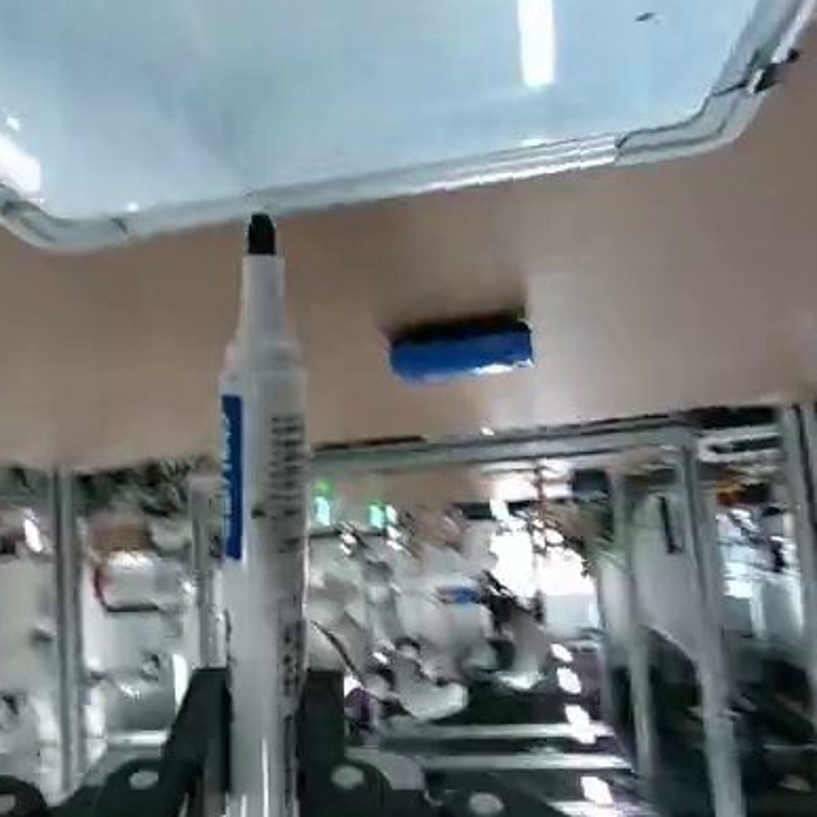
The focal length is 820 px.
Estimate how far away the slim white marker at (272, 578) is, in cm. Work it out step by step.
Real span ≈ 1.4 cm
Edges: (224, 578), (305, 578)
Apparent span = 305 - 224 = 81 px
Distance from the camera = focal length · real span / apparent span = 820 · 1.4 / 81 = 14.2 cm
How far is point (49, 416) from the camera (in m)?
0.87
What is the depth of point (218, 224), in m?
0.39
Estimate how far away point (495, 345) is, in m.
0.60
